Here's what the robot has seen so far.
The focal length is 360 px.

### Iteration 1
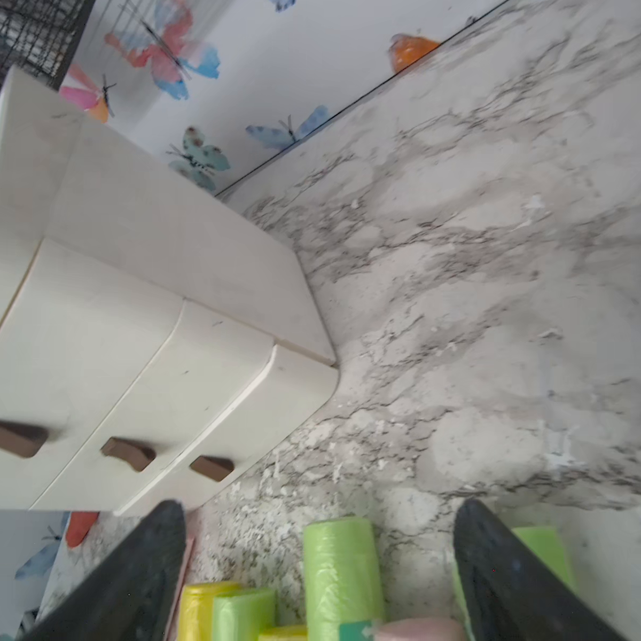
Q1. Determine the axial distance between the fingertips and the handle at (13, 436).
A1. 4.3 inches

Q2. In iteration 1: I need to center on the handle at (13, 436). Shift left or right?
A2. Left


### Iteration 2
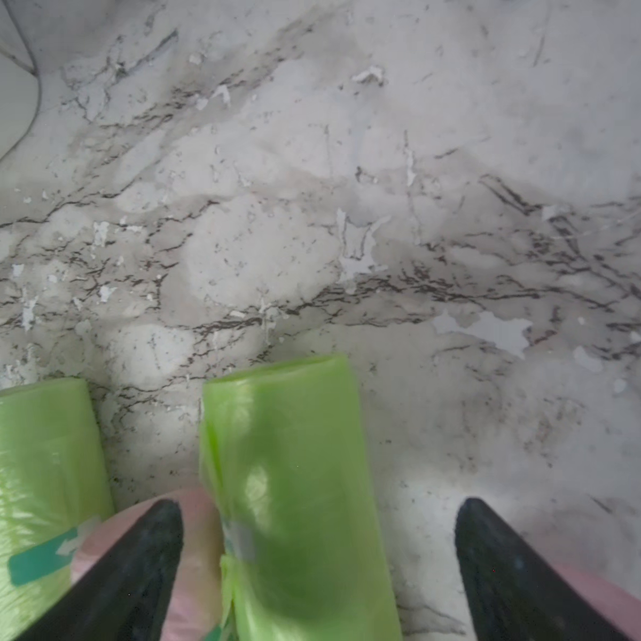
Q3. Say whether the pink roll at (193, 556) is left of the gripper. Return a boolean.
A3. True

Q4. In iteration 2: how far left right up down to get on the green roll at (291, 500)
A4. Left by 0.2 inches and up by 0.0 inches

